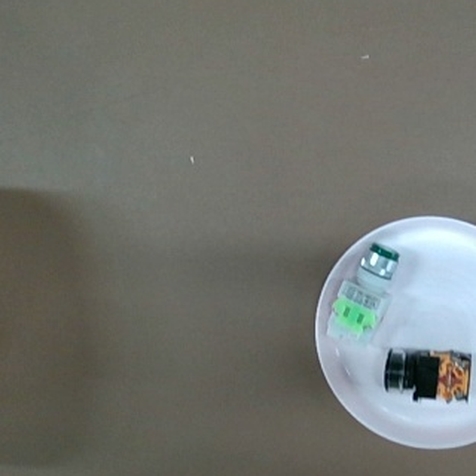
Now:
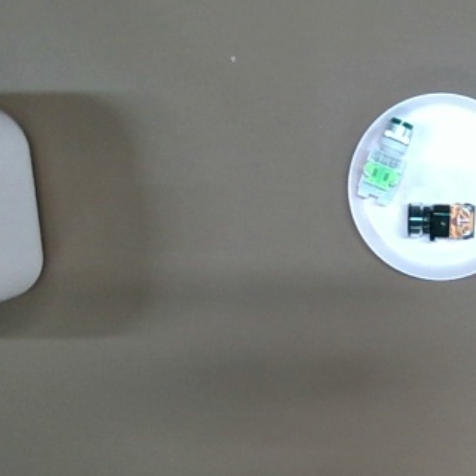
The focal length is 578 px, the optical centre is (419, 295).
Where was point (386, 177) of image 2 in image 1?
[360, 319]
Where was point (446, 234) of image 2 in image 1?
[433, 395]
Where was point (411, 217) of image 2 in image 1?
[389, 370]
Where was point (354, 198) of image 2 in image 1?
[322, 340]
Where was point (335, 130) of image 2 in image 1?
[306, 250]
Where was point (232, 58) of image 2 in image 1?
[190, 158]
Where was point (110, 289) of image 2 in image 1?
[45, 413]
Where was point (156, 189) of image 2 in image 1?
[99, 305]
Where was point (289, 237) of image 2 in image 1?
[247, 373]
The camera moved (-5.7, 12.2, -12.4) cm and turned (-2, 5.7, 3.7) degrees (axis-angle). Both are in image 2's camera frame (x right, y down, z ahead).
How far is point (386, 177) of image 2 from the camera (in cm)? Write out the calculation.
Match in image 1: (360, 319)
Lens distortion: small
Without the rotation = (360, 319) rotated by (2, -5.7, -3.7) degrees = (302, 305)
Disparity in y = 305 - 177 = 128 px
Pixels from centre = 305 - 295 = 10 px
Depth = (focal length * move down - pixels from centre * move ahead) / disparity = (578 * 12.2 - 10 * (-12.4)) / 128 = (7051.6 - (-124)) / 128 = 7175.6 / 128 = 56.1 cm
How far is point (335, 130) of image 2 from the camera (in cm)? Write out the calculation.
Match in image 1: (306, 250)
Lens distortion: small
Without the rotation = (306, 250) rotated by (2, -5.7, -3.7) degrees = (241, 238)
Disparity in y = 238 - 130 = 108 px
Pixels from centre = 238 - 295 = -57 px
Depth = (focal length * move down - pixels from centre * move ahead) / disparity = (578 * 12.2 - (-57) * (-12.4)) / 108 = (7051.6 - 706.8) / 108 = 6344.8 / 108 = 58.7 cm
